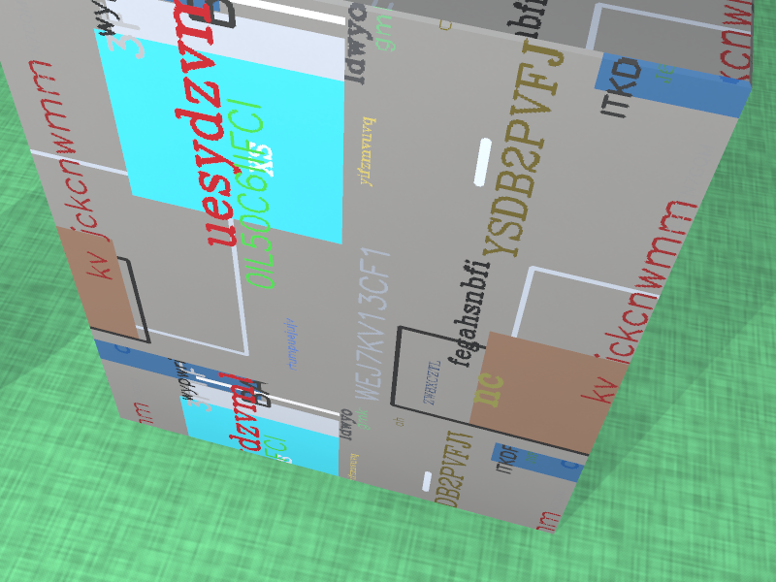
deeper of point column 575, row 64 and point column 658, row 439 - point column 658, row 439
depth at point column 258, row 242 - 24.1 cm
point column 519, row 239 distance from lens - 21.5 cm
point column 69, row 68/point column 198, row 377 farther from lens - point column 198, row 377
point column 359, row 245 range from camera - 23.2 cm
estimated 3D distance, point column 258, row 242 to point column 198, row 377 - 7.9 cm
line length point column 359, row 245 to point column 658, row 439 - 17.1 cm
